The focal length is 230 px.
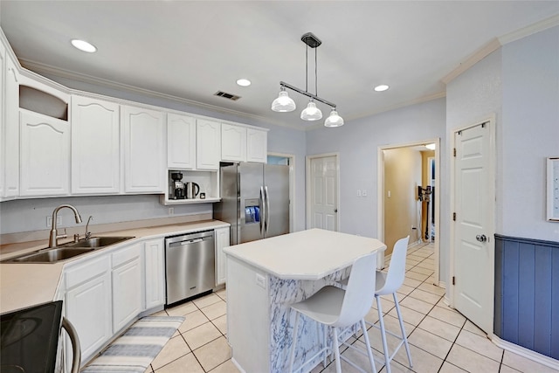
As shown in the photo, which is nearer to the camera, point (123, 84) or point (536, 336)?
point (536, 336)

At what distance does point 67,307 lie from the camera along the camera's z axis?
67.0 inches

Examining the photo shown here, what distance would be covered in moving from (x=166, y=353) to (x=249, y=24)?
2.81 m

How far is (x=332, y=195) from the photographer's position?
15.1 ft

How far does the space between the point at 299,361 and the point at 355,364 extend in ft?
1.52

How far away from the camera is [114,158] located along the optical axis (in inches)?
101

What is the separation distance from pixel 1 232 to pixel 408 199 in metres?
6.22

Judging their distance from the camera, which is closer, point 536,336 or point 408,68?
point 536,336

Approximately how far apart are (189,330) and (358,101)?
3615mm

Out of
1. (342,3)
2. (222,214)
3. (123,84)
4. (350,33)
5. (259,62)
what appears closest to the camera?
(342,3)

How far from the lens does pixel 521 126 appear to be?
1.93 m

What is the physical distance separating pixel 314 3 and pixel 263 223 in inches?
105

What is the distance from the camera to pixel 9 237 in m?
2.20

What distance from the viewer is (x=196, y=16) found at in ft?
5.63

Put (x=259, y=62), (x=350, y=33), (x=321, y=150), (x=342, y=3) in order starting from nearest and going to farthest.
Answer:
(x=342, y=3)
(x=350, y=33)
(x=259, y=62)
(x=321, y=150)

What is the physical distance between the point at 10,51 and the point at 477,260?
4329 mm

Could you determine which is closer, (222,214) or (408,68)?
(408,68)

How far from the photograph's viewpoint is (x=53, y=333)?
750 millimetres

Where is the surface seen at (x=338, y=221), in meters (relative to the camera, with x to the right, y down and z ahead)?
(1.12, 0.66, 4.41)

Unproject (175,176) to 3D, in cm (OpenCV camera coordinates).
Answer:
(-142, -13, 315)

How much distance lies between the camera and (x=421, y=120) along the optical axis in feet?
11.1

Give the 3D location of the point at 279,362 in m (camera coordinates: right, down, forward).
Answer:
(0.00, 1.21, 1.60)

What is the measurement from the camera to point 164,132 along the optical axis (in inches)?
115
